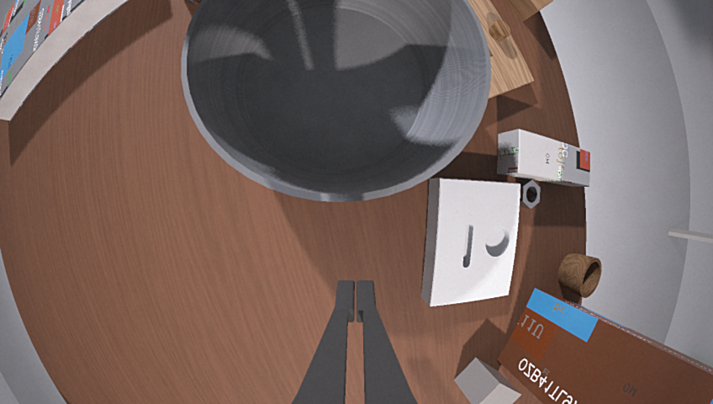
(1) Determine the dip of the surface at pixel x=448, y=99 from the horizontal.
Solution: 77 degrees
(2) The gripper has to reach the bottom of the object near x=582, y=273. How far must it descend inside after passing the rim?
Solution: 1.1 inches
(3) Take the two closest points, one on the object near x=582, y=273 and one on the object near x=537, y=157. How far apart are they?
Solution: 2.5 inches
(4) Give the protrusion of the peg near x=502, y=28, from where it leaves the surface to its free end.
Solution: 0.4 inches
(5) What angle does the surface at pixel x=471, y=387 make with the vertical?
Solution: 0 degrees
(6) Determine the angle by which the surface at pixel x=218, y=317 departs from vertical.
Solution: 90 degrees
